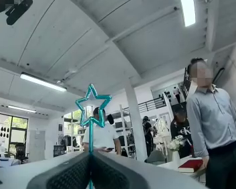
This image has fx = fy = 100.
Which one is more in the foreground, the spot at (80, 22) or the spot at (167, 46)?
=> The spot at (80, 22), it seems.
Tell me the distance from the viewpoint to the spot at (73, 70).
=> Somewhere near 191 centimetres.
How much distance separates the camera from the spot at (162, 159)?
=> It's 214 centimetres away.
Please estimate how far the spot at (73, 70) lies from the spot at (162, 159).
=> Just about 286 centimetres.
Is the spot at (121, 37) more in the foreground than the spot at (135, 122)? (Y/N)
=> Y.
